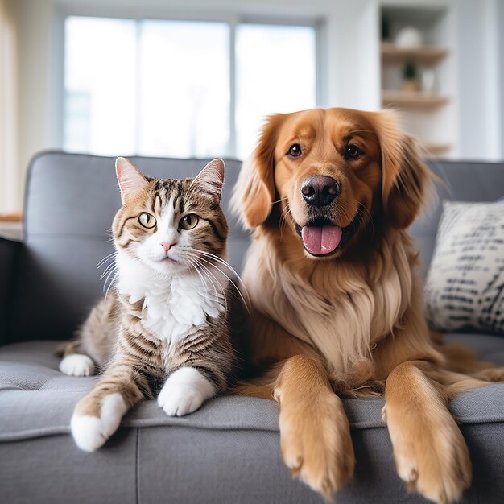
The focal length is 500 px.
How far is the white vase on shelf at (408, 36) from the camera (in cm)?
489.1
